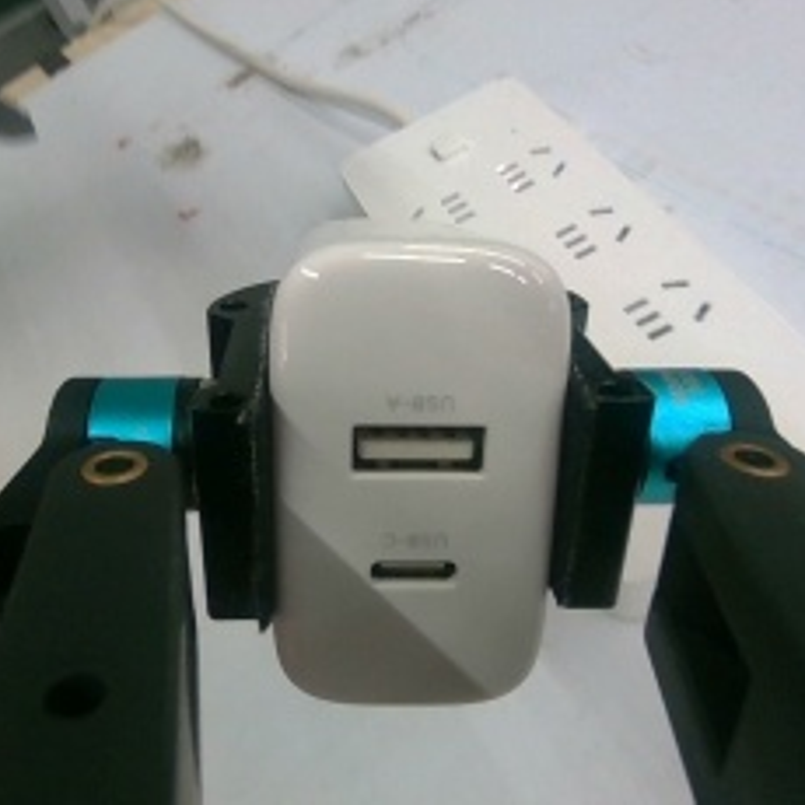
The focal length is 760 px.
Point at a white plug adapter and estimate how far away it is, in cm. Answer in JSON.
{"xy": [418, 334], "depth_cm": 8.7}
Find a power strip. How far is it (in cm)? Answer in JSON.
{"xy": [491, 166], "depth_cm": 29.7}
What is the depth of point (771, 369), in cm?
21.3
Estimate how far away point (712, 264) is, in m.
0.240
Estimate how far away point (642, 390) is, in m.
0.087
